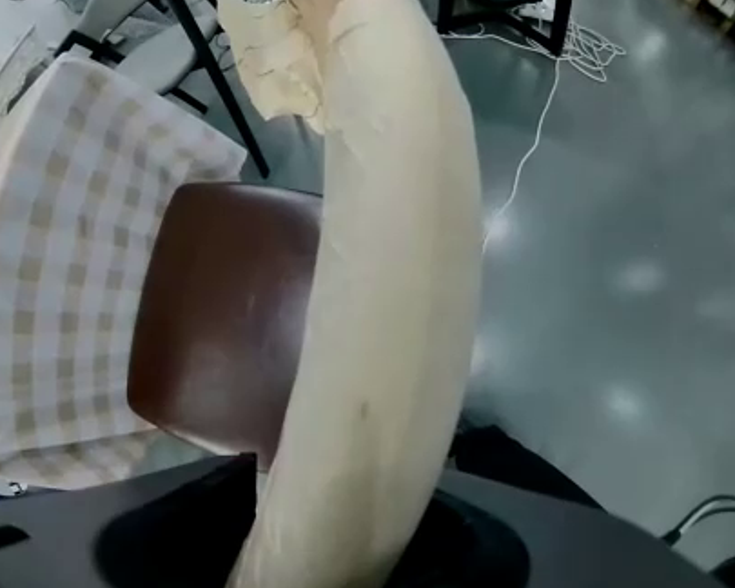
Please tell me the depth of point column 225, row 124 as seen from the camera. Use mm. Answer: 938 millimetres
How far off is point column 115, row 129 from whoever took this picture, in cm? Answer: 28.8 centimetres
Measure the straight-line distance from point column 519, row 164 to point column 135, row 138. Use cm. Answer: 92.9 centimetres
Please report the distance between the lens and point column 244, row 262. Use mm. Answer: 364 millimetres
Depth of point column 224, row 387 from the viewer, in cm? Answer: 32.9 centimetres
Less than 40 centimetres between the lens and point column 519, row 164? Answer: no
